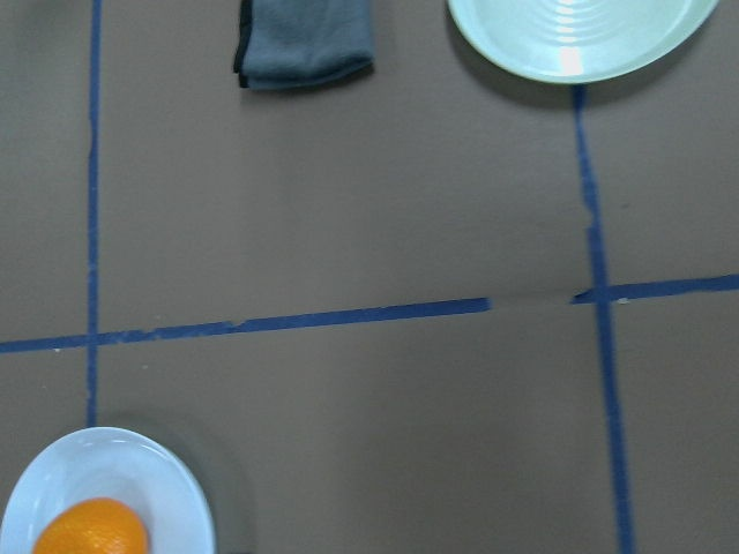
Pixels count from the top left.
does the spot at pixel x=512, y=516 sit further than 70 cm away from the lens Nope
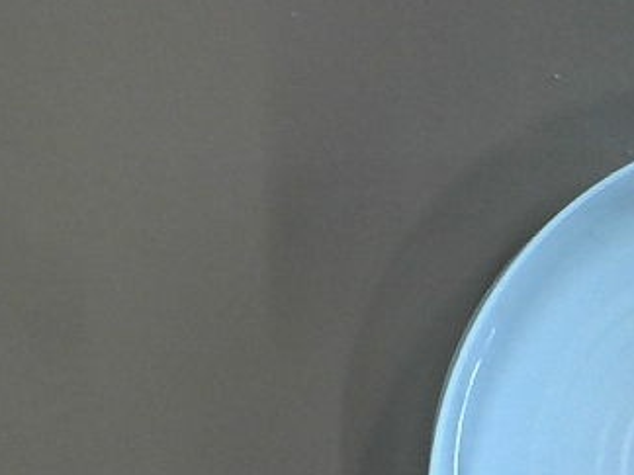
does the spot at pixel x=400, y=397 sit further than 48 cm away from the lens Nope
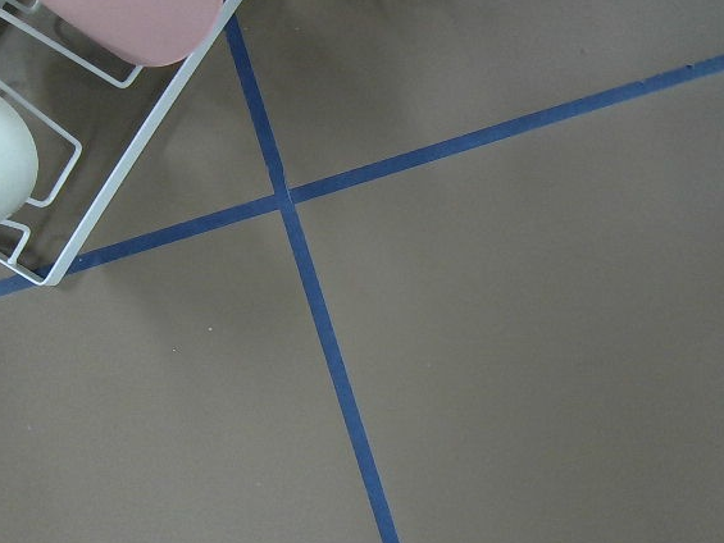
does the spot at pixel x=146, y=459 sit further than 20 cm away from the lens Yep
